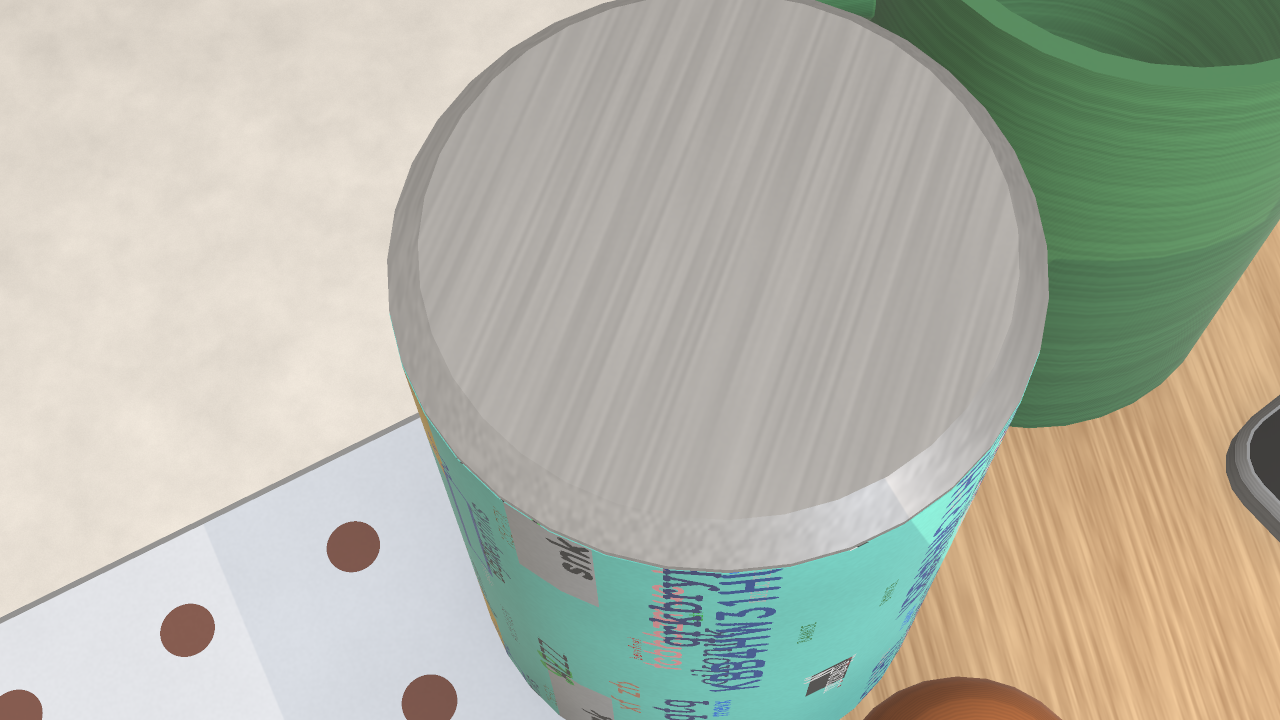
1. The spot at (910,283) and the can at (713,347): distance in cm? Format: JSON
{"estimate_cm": 2}
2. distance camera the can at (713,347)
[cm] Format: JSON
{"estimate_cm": 17}
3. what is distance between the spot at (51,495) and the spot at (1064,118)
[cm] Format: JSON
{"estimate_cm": 101}
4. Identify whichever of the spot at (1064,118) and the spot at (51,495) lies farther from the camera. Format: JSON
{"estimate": "spot at (51,495)"}
